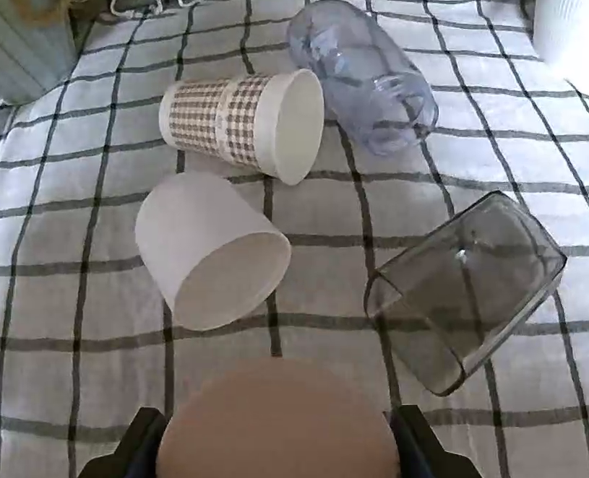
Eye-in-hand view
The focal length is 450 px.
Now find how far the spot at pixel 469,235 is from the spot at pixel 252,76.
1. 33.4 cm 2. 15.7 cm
2. 15.7 cm
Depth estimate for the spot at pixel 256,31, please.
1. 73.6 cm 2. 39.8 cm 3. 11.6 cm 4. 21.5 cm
2. 39.8 cm
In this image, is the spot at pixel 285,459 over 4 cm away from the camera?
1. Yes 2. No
1. Yes
